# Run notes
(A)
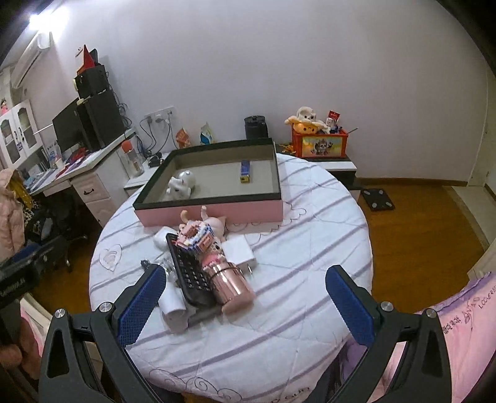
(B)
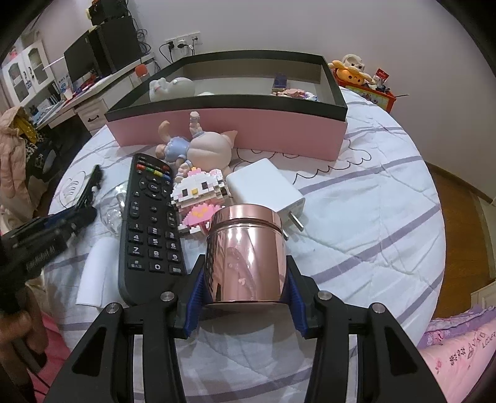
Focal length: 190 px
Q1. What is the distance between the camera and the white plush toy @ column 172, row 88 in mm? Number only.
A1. 214

